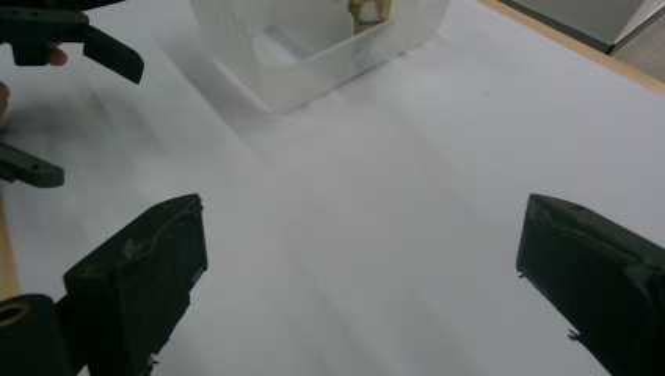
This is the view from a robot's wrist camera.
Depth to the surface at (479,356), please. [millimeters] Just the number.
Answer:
188
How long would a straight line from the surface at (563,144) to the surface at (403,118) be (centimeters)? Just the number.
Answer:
13.2
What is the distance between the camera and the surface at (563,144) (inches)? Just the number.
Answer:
11.0
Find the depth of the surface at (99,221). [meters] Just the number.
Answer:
0.230
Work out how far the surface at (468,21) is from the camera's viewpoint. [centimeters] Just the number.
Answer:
38.2
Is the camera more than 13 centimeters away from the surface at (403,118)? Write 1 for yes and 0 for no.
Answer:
1
